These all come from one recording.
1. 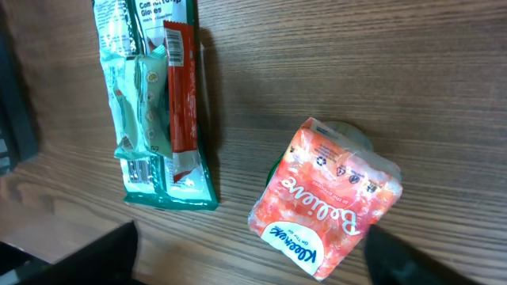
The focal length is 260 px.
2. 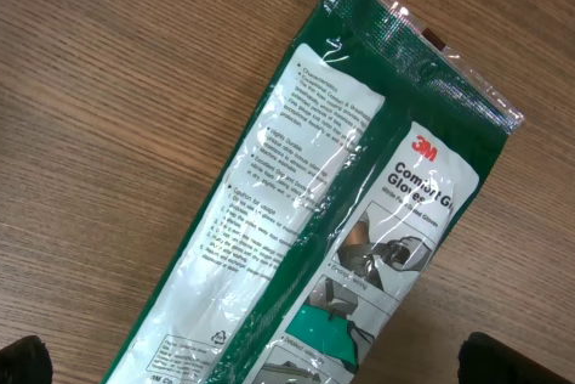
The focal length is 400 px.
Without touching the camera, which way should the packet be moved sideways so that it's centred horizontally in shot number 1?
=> left
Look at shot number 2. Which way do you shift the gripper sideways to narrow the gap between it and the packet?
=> right
